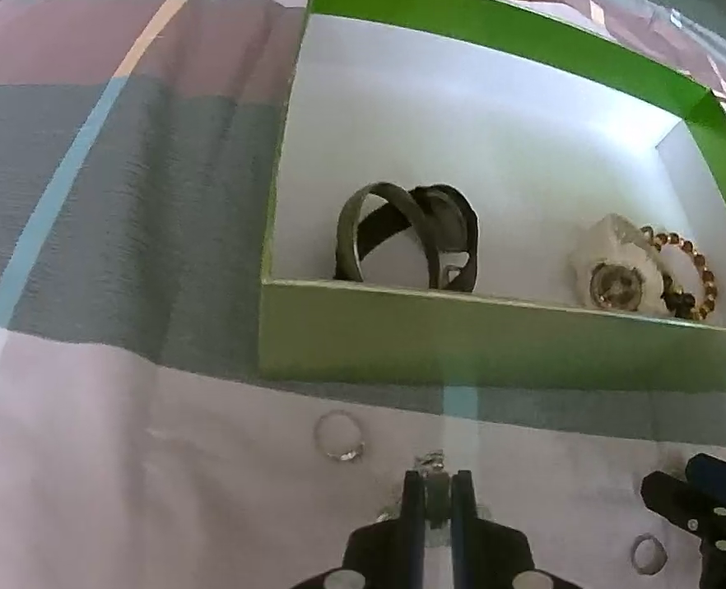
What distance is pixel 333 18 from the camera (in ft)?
0.853

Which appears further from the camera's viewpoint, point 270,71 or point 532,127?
point 532,127

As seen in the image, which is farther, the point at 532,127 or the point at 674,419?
the point at 532,127

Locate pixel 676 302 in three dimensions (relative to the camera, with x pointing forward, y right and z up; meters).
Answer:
(0.215, 0.152, 0.000)

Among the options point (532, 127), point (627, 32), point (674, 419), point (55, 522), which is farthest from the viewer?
point (627, 32)

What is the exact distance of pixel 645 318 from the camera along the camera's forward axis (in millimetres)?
152

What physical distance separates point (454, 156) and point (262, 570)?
226mm

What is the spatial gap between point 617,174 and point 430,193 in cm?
16.8

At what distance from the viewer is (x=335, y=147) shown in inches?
10.19

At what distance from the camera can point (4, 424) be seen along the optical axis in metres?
0.159

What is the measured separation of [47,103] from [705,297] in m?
0.416

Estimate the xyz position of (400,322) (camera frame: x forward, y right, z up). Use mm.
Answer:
(153, 11, -8)

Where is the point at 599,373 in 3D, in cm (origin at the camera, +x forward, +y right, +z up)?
(20.0, 10.1, -3.3)

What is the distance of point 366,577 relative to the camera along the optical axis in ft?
0.253

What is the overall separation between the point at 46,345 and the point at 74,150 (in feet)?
0.356

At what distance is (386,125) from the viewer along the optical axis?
0.902 ft

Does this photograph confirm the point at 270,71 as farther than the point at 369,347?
Yes

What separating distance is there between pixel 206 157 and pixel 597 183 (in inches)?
9.14

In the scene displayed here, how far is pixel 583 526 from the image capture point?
0.607ft

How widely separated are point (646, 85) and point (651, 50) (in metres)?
0.253

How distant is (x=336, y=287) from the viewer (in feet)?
0.439

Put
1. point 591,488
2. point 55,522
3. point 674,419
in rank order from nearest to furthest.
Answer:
point 55,522 < point 591,488 < point 674,419

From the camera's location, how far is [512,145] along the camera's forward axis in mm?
291
